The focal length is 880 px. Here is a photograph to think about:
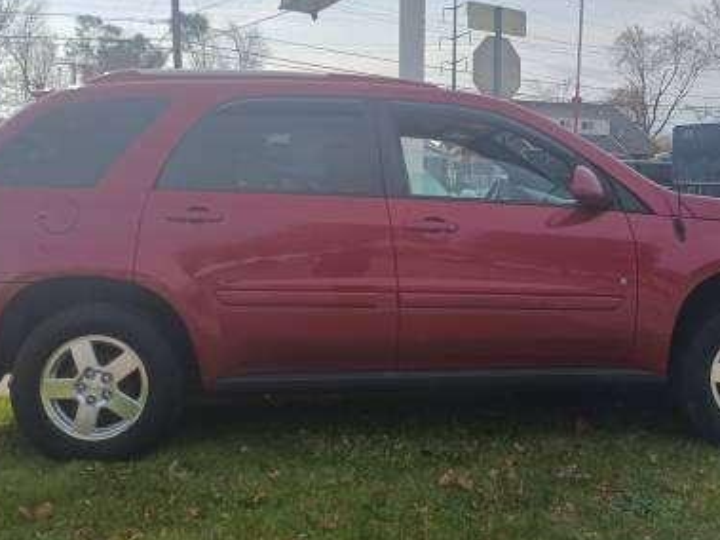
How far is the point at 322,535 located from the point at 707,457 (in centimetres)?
194

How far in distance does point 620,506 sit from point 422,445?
1.00 metres

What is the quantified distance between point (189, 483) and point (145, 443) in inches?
15.1

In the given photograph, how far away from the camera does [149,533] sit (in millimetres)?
3415

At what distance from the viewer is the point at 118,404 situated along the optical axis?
13.4ft

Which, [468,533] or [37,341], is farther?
[37,341]

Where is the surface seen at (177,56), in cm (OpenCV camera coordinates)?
(-639, -751, 3063)

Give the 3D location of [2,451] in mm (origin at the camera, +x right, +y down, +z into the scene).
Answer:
(-1722, 872, 4344)

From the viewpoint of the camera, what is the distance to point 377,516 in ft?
11.6

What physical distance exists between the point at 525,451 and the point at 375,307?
1019 millimetres

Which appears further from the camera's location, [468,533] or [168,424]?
[168,424]

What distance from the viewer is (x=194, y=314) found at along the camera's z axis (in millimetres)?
3992

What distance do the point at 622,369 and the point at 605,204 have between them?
0.81 metres

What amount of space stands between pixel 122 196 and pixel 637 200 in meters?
2.42

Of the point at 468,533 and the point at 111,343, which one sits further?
the point at 111,343

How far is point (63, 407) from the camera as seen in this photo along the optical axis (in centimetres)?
410

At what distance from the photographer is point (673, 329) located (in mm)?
4179

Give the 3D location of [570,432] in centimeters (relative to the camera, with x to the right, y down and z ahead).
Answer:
(108, 83, 450)

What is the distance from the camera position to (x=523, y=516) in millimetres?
3532

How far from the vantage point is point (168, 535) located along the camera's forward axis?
3.38 metres

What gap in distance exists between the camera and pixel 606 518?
140 inches
